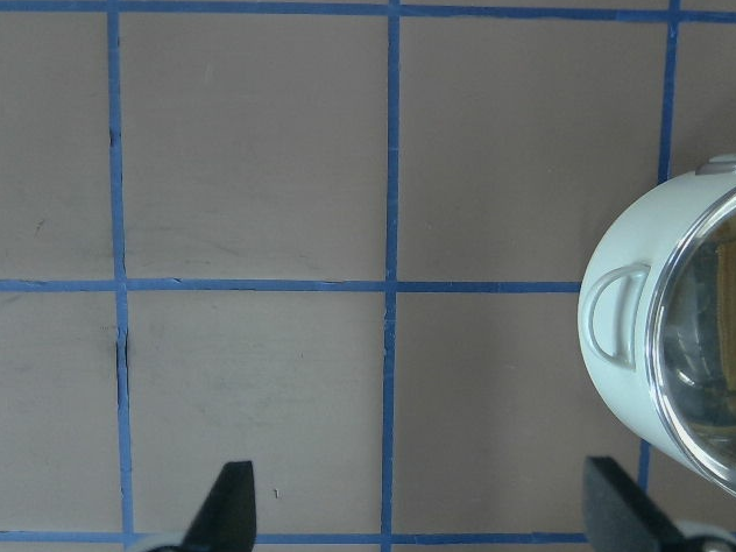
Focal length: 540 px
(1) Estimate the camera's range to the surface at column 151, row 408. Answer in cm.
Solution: 49.1 cm
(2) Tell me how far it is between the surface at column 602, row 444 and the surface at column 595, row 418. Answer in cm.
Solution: 2.6 cm
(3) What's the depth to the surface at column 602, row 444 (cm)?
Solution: 49.6 cm
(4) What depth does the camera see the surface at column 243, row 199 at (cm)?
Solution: 47.3 cm
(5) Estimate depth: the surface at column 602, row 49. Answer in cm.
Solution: 46.2 cm
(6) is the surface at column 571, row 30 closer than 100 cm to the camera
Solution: yes
